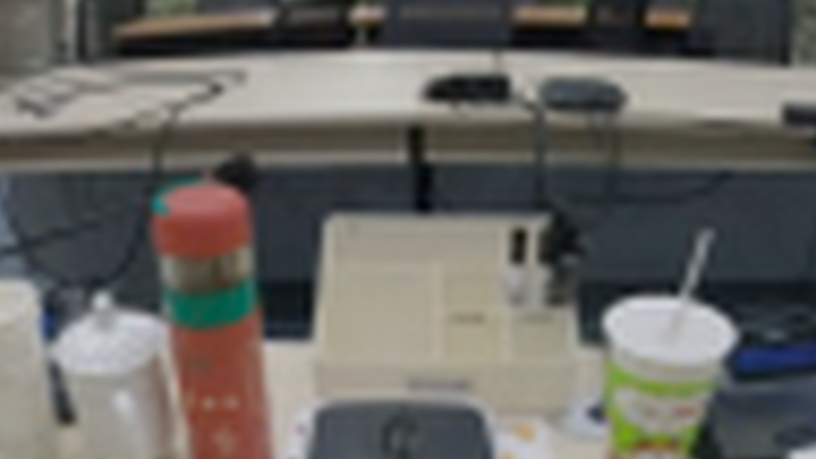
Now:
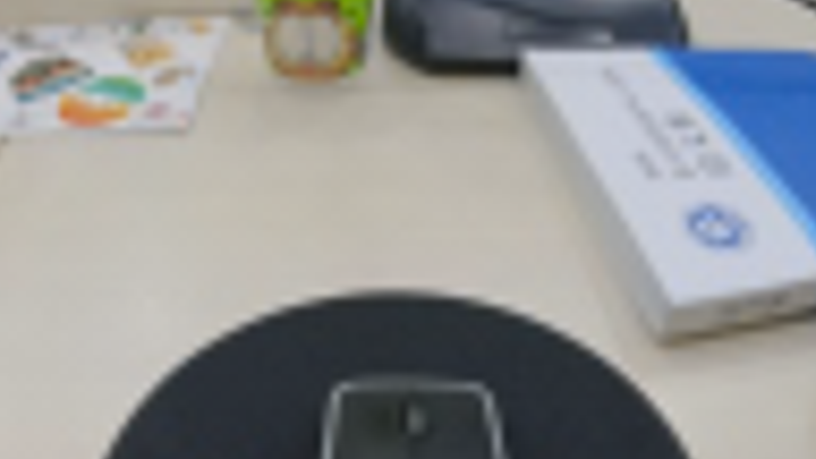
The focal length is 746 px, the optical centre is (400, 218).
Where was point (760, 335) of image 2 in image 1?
out of view
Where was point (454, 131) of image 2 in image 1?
out of view
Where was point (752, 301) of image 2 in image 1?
out of view
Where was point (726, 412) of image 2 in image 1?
out of view
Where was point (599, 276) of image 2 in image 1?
out of view
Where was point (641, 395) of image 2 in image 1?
out of view
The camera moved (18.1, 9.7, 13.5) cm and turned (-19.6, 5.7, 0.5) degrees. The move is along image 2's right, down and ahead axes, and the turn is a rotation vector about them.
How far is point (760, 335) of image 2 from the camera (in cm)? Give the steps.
Same point in image 1: out of view, so can't triangulate
Estimated depth ≈ 29.6 cm
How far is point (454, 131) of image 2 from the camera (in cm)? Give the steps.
Same point in image 1: out of view, so can't triangulate
Estimated depth ≈ 40.5 cm
